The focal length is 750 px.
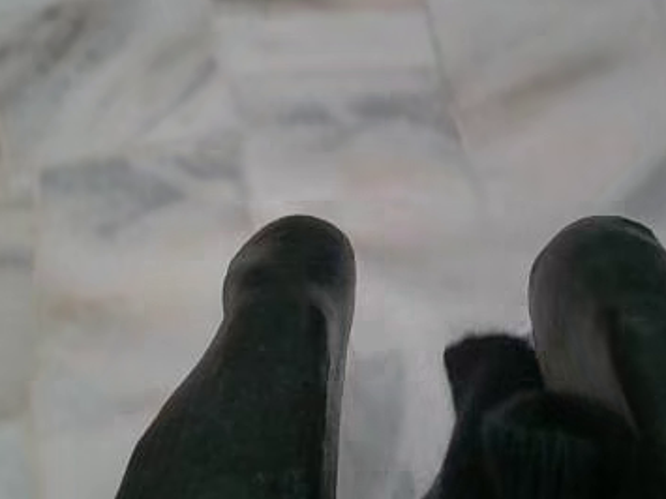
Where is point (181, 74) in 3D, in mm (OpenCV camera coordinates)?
(-184, -214, 928)

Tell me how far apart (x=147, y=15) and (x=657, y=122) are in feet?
2.117

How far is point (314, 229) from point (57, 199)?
0.830 metres

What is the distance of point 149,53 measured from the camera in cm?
94.5

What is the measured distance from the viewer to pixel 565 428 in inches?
2.96

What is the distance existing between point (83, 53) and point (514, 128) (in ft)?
1.774

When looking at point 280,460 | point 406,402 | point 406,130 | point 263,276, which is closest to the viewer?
point 280,460

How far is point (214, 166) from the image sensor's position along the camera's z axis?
0.867 meters

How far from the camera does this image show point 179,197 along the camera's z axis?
853mm

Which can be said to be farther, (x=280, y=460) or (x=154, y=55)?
(x=154, y=55)

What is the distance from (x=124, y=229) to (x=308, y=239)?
0.785 m

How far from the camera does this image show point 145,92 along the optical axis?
920mm

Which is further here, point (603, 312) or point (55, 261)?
point (55, 261)

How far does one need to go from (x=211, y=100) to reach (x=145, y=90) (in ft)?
0.275

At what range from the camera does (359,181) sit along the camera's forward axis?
846 mm

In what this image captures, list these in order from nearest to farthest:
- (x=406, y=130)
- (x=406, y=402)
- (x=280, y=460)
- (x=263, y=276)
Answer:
(x=280, y=460)
(x=263, y=276)
(x=406, y=402)
(x=406, y=130)

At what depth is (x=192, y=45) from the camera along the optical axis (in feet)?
3.101

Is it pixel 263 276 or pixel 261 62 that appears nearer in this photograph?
pixel 263 276

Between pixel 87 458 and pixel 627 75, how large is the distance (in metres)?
0.727

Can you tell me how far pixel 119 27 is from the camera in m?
0.969

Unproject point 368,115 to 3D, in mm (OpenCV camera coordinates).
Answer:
(43, -157, 880)

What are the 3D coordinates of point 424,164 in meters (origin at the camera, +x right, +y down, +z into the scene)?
(0.106, -0.096, 0.852)

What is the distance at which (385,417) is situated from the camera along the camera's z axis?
728 millimetres
